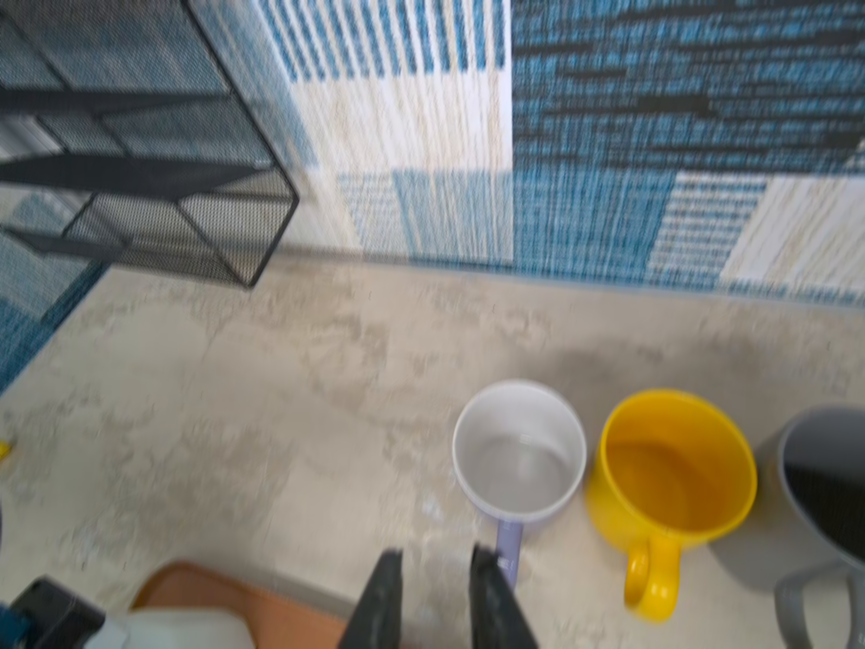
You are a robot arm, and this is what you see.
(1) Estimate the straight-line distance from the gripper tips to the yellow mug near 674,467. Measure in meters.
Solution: 0.278 metres
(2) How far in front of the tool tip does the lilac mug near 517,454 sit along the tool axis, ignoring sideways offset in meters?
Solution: 0.206 metres
